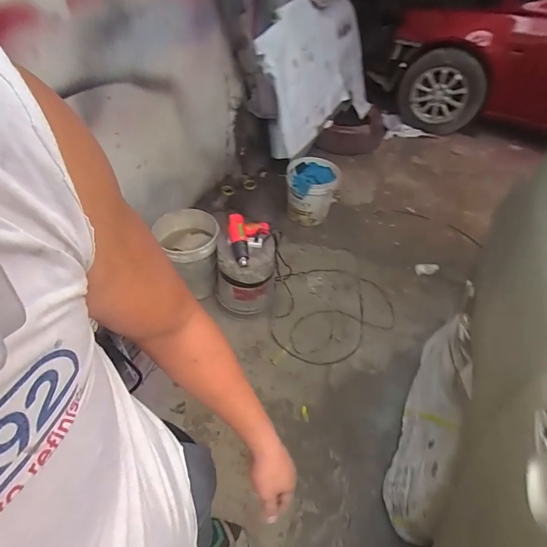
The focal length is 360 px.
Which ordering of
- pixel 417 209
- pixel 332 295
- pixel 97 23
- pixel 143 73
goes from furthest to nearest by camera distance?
pixel 417 209 > pixel 332 295 > pixel 143 73 > pixel 97 23

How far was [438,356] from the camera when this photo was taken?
4.395ft

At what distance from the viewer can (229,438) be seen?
1.38 metres

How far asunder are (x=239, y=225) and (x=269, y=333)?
53.9 cm

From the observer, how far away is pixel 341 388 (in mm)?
1572

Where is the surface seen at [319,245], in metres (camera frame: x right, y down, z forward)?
(0.277, -0.170, 2.173)

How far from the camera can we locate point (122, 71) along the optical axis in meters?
1.47

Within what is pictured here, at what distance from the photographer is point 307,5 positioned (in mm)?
2056

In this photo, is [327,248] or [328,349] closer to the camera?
[328,349]

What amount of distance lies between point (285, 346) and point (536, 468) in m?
1.18

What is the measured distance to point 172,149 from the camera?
1.73 meters

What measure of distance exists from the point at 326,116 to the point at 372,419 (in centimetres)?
210.9

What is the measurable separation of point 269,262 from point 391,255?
0.94 m

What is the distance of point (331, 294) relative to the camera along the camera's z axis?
1890mm

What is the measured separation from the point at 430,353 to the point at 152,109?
154.8 cm

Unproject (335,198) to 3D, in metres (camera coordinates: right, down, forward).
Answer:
(0.430, -0.520, 2.485)

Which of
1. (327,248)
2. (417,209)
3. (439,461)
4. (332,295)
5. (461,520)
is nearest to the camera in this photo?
(439,461)

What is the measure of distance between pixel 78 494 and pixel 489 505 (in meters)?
1.30

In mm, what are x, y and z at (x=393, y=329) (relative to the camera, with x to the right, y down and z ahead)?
(613, 284, 1835)

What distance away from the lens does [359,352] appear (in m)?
1.68

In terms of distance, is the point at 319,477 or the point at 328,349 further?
the point at 328,349

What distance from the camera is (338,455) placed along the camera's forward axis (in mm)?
1377
